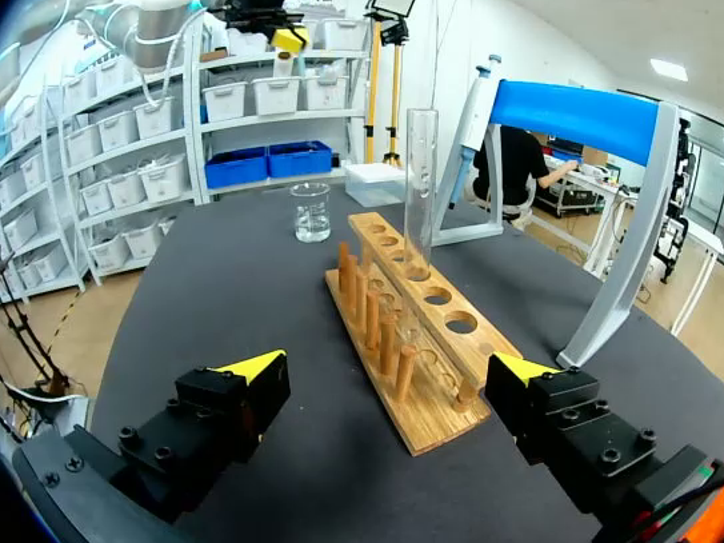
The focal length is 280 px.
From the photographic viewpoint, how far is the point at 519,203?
1581 mm

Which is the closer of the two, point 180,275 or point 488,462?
point 488,462

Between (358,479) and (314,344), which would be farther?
(314,344)

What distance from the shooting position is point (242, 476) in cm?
15.1

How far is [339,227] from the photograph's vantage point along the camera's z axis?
498 mm

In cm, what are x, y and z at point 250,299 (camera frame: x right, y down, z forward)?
(-13.9, 3.5, 32.8)

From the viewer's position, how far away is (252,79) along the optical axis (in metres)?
1.633

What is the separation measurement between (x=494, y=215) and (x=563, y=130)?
256mm

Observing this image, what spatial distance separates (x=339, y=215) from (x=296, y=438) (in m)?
0.436

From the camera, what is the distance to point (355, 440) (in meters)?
0.184

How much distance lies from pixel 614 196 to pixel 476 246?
1445 millimetres

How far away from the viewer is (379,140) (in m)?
2.269

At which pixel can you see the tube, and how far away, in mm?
[419,186], 173 mm

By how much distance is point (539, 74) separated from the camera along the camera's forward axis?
235.3 cm

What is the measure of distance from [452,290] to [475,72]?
3.051m

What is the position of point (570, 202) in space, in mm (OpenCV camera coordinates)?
(2434, -799, 2578)

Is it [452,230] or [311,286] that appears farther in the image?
[452,230]

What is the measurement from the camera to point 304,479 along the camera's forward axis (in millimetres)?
156
